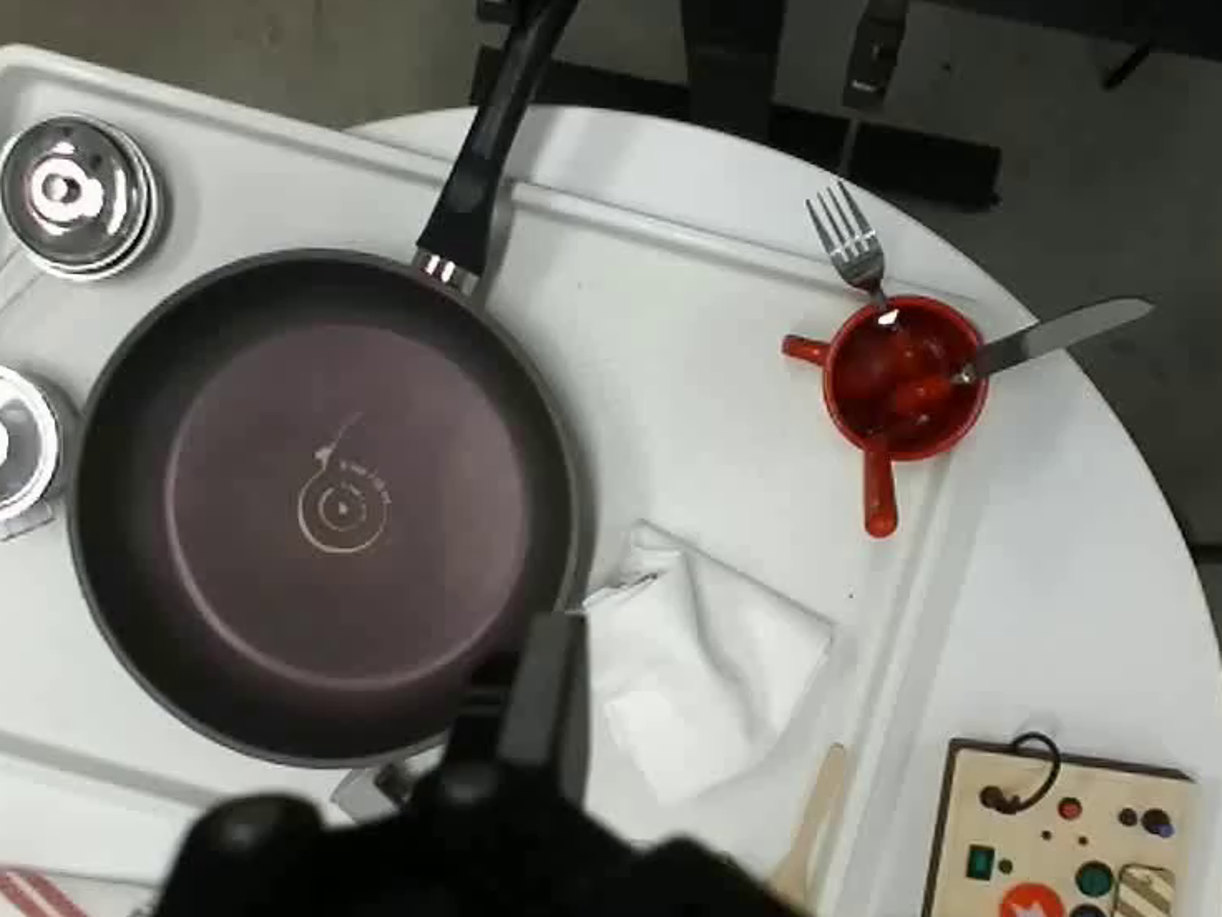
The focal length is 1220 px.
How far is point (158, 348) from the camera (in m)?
0.75
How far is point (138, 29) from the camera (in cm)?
149.9
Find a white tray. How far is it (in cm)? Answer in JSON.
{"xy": [643, 304], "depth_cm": 76.2}
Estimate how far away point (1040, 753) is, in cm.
75.6
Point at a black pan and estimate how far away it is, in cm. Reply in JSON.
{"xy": [326, 487], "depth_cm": 79.1}
